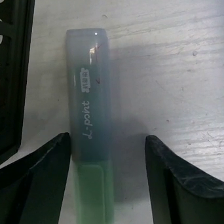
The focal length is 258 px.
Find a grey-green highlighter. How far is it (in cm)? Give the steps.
Pixel: (88, 115)
Edges: (70, 131), (110, 129)
Span in the image = √((110 − 70)² + (131 − 129)²) = 40 px
True span ≈ 2.2 cm
Depth = focal length × true span / span in the image = 258 × 2.2 / 40 = 14.2 cm
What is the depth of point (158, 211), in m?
0.12
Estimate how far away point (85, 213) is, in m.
0.15
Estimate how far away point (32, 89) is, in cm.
15.3
